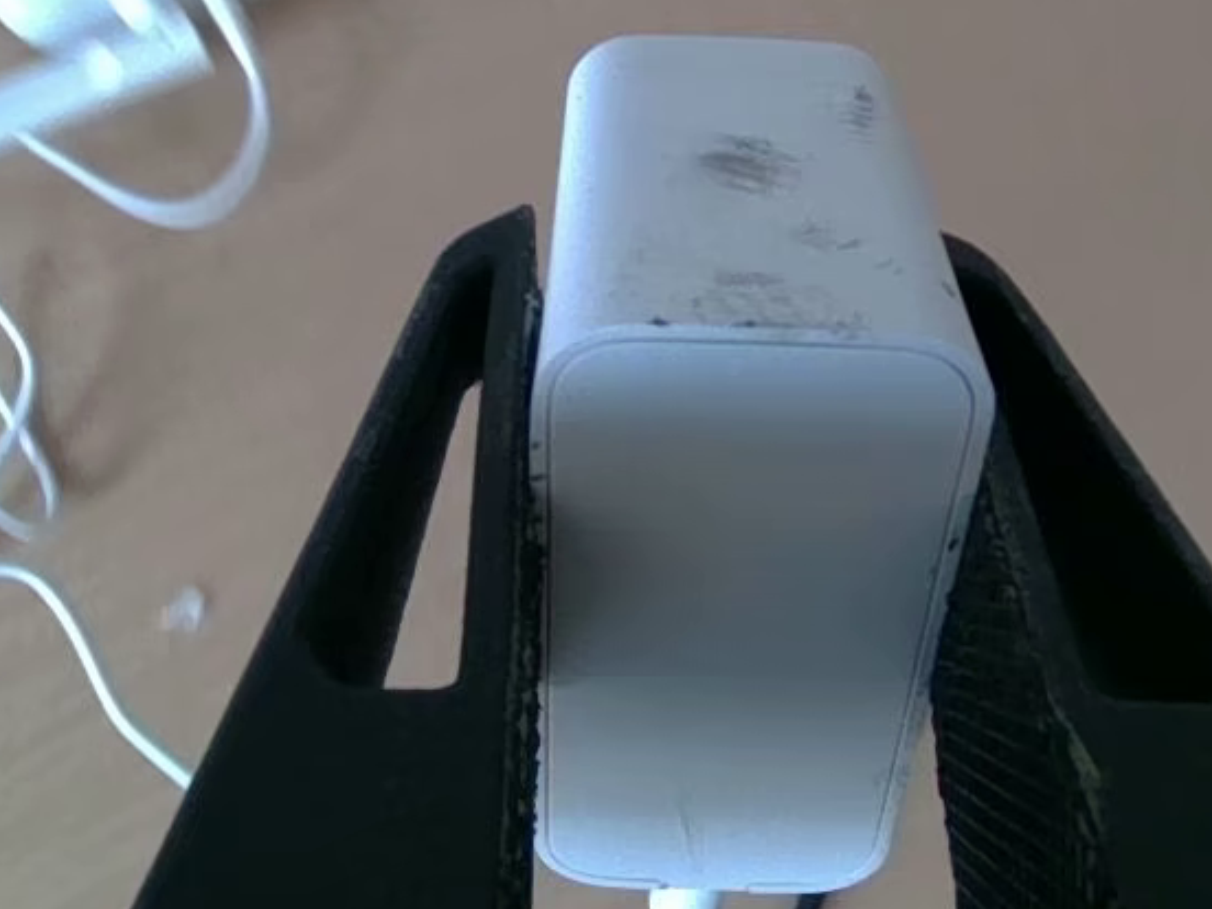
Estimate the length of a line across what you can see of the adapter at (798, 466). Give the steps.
True span ~ 3.0 cm
Edges: (536, 466), (982, 466)
Apparent span = 982 - 536 = 446 px
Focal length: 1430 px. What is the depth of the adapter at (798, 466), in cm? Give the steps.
Depth = focal length * true span / apparent span = 1430 * 3.0 / 446 = 9.6 cm
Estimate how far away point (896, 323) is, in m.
0.093
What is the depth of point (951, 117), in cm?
41.8
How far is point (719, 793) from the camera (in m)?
0.114
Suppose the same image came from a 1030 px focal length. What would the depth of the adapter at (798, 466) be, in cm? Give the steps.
Depth = focal length * true span / apparent span = 1030 * 3.0 / 446 = 6.9 cm
